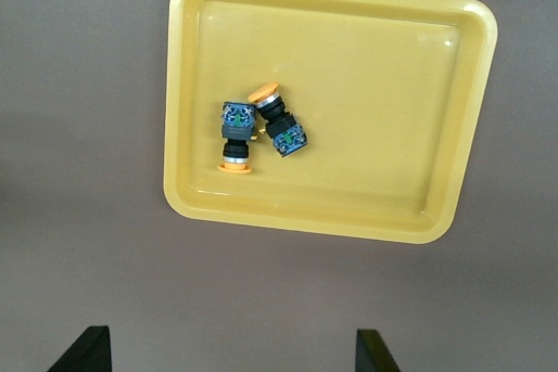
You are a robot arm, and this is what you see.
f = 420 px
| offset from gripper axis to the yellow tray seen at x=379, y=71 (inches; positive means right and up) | (5.5, 6.0) |
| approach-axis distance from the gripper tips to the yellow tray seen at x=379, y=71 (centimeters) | 31.6 |
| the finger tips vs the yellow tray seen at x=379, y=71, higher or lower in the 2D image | lower |
